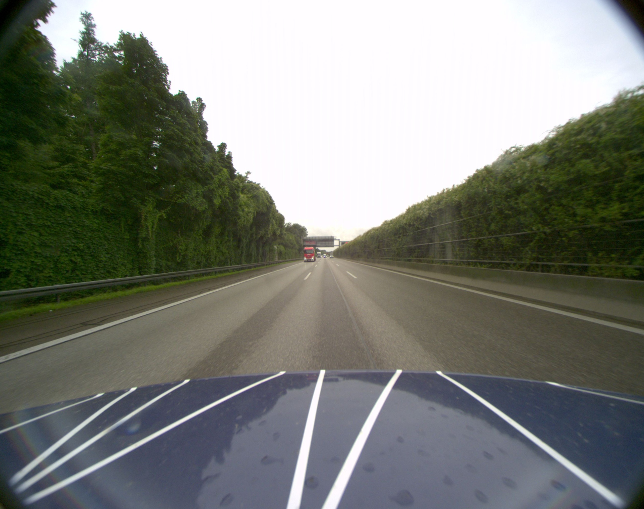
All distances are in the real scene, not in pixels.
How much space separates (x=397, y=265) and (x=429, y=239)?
186 inches

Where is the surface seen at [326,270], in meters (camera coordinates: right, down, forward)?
(0.31, 1.42, 24.83)

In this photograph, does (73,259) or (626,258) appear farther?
(73,259)

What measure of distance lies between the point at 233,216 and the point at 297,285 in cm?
1354

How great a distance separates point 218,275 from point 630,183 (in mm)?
22355

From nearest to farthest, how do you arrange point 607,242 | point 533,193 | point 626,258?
point 626,258, point 607,242, point 533,193

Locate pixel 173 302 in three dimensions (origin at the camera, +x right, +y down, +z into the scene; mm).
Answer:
(-5901, 1775, 8883)

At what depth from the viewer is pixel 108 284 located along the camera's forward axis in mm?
9870

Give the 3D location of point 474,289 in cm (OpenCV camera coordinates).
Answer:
(601, 129, 899)

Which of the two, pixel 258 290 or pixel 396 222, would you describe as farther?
pixel 396 222

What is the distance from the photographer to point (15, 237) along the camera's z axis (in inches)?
324

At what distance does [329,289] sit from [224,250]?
57.2ft

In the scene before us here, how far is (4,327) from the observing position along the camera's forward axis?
20.2 feet

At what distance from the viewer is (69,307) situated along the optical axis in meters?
8.18

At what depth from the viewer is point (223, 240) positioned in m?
23.9

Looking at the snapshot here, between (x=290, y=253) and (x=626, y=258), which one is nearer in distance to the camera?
(x=626, y=258)

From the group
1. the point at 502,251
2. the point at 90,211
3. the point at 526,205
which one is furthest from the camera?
the point at 90,211

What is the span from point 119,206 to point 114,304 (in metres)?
7.62

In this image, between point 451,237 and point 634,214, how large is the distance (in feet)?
25.3

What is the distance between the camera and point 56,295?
7.95 meters

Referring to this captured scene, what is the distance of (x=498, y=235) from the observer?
8.70 m

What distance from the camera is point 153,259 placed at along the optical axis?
541 inches

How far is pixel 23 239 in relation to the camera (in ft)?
27.6
